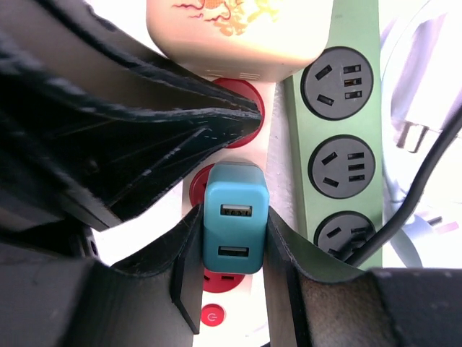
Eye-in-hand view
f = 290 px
In normalised coordinates running from -1 at the right edge to +1 at the left edge, is the green power strip's horizontal coordinate negative or positive?
A) positive
B) negative
B
If a laser dot intended for the teal plug fell on the green power strip, would the dot be off to the left or right of where it should be?
A) left
B) right
B
